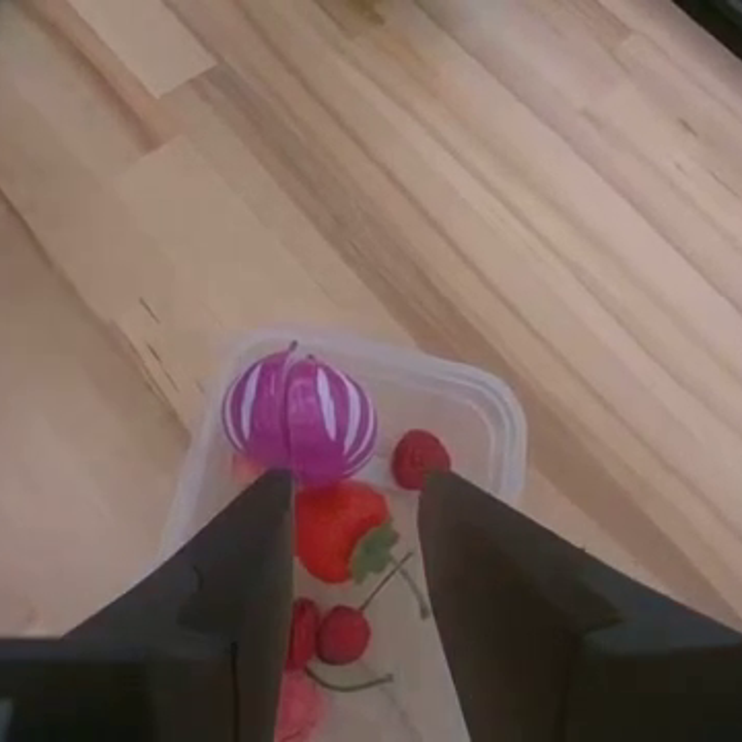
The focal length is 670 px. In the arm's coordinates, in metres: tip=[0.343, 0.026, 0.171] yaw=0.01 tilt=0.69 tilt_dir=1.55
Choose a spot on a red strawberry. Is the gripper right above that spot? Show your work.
Red strawberry: pixel (339, 524)
Where the gripper would land: (320, 558)
Gap right in the image ≈ 0.006 m
Gap up in the image ≈ 0.012 m
Image right, in the arm's axes = (cos(yaw), sin(yaw)) = (cos(0.01), sin(0.01)) = (1.000, 0.010)
Image up, in the arm's axes = (-sin(yaw), cos(yaw)) = (-0.010, 1.000)
Move = gap right * image right + gap up * image up = 0.006 * (1.000, 0.010) + 0.012 * (-0.010, 1.000) = (0.006, 0.012) m
Target = tip + move = (0.343, 0.026) + (0.006, 0.012) = (0.349, 0.038) m
Distance to move = sqrt(0.006^2 + 0.012^2) = 0.013 m
Lined up (within 0.02 m)? 0.013 < 0.02, so yes
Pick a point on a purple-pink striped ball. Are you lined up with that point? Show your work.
Purple-pink striped ball: pixel (297, 413)
Where the gripper would land: (320, 558)
Gap right in the image ≈ -0.010 m
Gap up in the image ≈ 0.044 m
Image right, in the arm's axes = (cos(yaw), sin(yaw)) = (cos(0.01), sin(0.01)) = (1.000, 0.010)
Image up, in the arm's axes = (-sin(yaw), cos(yaw)) = (-0.010, 1.000)
Move = gap right * image right + gap up * image up = -0.010 * (1.000, 0.010) + 0.044 * (-0.010, 1.000) = (-0.010, 0.044) m
Target = tip + move = (0.343, 0.026) + (-0.010, 0.044) = (0.333, 0.070) m
Distance to move = sqrt((-0.010)^2 + 0.044^2) = 0.045 m
Lined up (within 0.02 m)? 0.045 >= 0.02, so no
